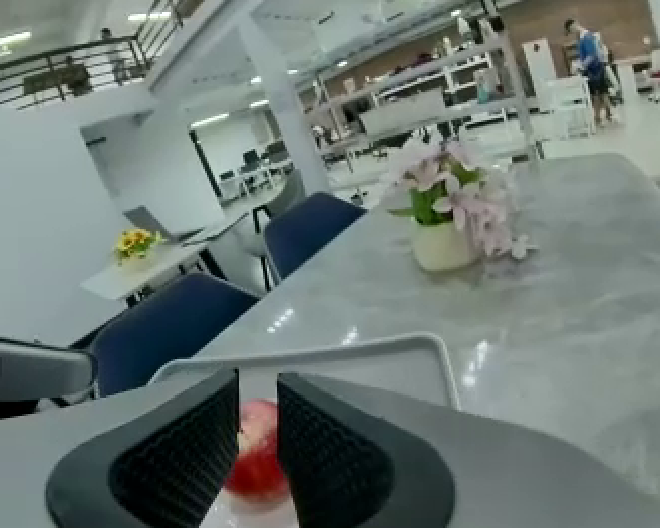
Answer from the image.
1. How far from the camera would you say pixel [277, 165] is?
640 centimetres
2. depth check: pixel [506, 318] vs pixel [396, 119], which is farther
Pixel [396, 119]
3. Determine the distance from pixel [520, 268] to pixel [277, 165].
652 centimetres
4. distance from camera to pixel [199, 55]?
288 centimetres
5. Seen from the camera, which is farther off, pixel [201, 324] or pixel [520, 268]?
Pixel [201, 324]
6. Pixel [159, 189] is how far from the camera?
448 centimetres
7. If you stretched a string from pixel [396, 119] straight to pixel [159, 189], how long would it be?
404 centimetres
